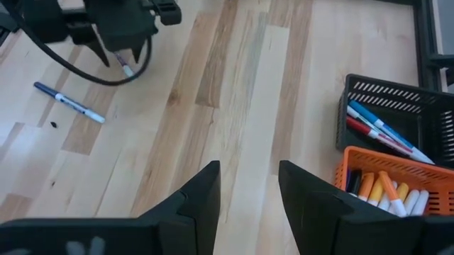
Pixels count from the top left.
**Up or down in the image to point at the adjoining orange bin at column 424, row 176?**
Head down to aim at the adjoining orange bin at column 424, row 176.

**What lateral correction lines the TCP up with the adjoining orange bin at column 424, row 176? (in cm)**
From here, 24.7 centimetres to the right.

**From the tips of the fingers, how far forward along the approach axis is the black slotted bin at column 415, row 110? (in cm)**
It's 24.4 centimetres.

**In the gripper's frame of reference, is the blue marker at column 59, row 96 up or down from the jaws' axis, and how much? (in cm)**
In the gripper frame, the vertical correction needed to align with the blue marker at column 59, row 96 is 2.5 centimetres down.

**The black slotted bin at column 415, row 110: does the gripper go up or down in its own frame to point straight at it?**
In gripper coordinates, the vertical direction toward the black slotted bin at column 415, row 110 is down.

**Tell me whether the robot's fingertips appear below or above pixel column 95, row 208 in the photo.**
In the photo, the robot's fingertips are above pixel column 95, row 208.

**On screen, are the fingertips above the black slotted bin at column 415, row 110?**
No.

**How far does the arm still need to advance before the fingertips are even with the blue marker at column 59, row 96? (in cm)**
Approx. 26.3 centimetres.

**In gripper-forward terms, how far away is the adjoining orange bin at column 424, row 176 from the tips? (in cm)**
16.2 centimetres.

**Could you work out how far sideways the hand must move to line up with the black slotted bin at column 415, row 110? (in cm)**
My estimate is 27.9 centimetres to the right.

